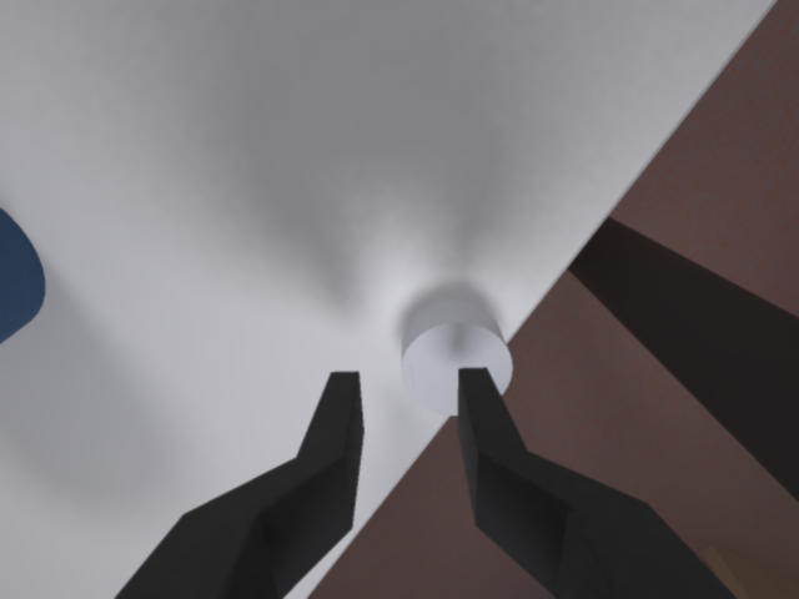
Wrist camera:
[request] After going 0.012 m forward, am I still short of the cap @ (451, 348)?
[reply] yes
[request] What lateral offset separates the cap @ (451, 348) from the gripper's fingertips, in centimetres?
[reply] 1.3 cm to the right
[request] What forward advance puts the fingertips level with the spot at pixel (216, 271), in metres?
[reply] approximately 0.041 m
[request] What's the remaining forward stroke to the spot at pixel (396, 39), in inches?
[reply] approximately 1.4 in
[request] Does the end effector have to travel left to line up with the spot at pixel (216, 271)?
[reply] yes
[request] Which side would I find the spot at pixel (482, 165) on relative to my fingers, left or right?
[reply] right
